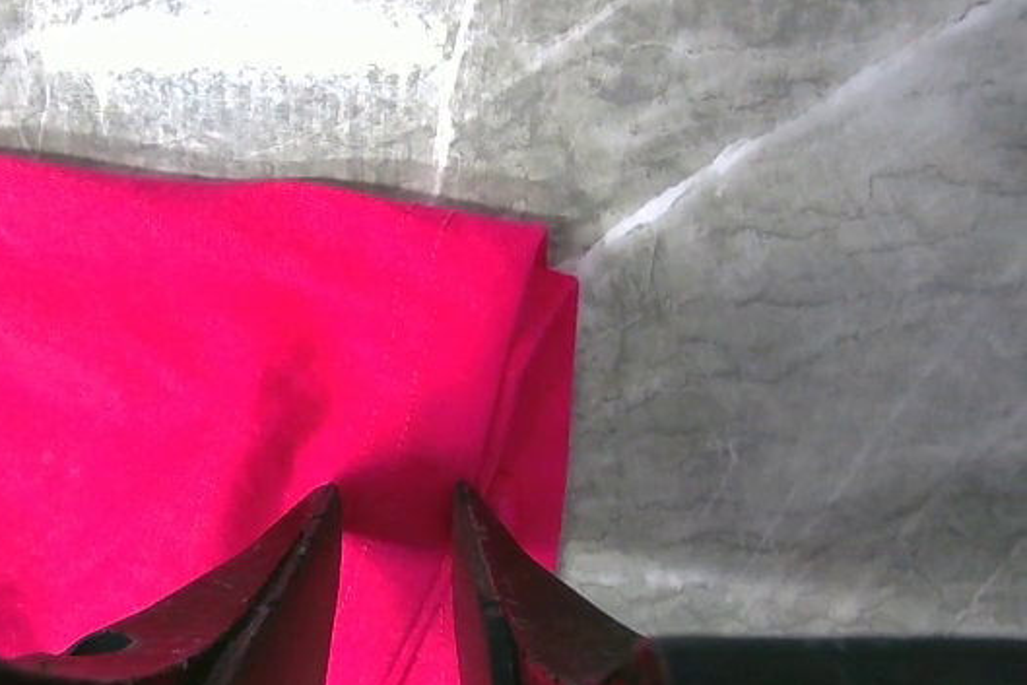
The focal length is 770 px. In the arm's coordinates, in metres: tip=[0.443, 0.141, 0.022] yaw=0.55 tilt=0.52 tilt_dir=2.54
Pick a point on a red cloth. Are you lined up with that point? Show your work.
Red cloth: pixel (66, 381)
Where the gripper would land: (393, 506)
Error right in the picture ≈ -0.069 m
Error up in the picture ≈ 0.020 m
Picture right, in the arm's axes = (cos(yaw), sin(yaw)) = (cos(0.55), sin(0.55)) = (0.853, 0.523)
Picture up, in the arm's axes = (-sin(yaw), cos(yaw)) = (-0.523, 0.853)
Move = error right · picture right + error up · picture up = -0.069 · (0.853, 0.523) + 0.020 · (-0.523, 0.853) = (-0.069, -0.019) m
Goal = tip + move = (0.443, 0.141) + (-0.069, -0.019) = (0.374, 0.122) m
Length of the move = √((-0.069)² + (-0.019)²) = 0.072 m
Lined up (within 0.02 m)? 0.072 ≥ 0.02, so no
